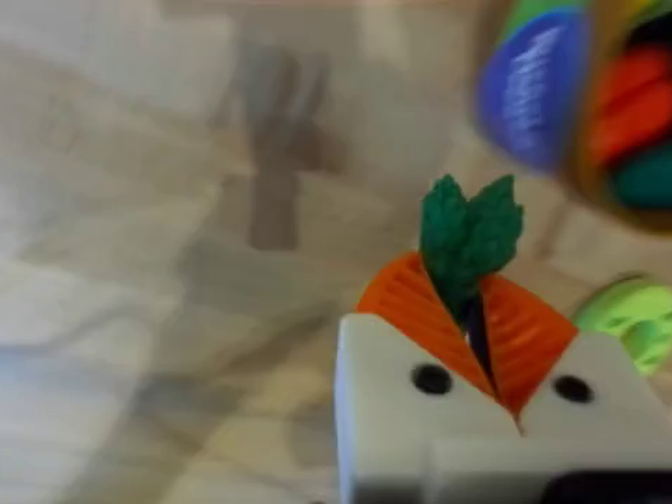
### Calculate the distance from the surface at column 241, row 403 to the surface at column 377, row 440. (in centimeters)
24.1

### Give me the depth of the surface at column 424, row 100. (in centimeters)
27.2

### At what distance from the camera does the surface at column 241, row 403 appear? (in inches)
12.5

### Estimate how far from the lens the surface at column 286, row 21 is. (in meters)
0.235

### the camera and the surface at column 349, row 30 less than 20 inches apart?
yes

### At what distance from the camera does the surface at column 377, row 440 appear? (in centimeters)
9.4

